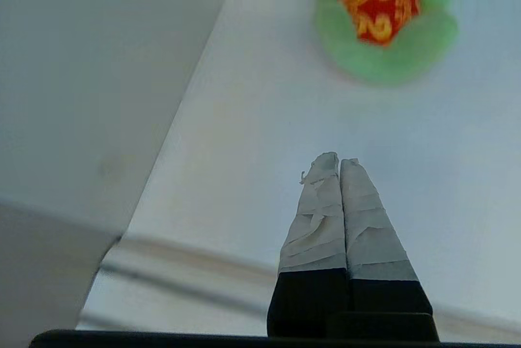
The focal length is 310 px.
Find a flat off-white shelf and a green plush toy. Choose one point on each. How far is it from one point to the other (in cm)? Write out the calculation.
Flat off-white shelf: pixel (479, 169), depth ≈ 24.4 cm
Green plush toy: pixel (385, 53), depth ≈ 28.5 cm
Difference across the image ≈ 12.4 cm
Depth difference = 28.5 − 24.4 = 4.1 cm
Straight-line distance = √(difference across the image² + depth difference²) = √(12.4² + 4.1²) = 13.1 cm
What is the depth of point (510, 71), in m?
0.265
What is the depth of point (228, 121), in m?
0.281
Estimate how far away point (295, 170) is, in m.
0.262
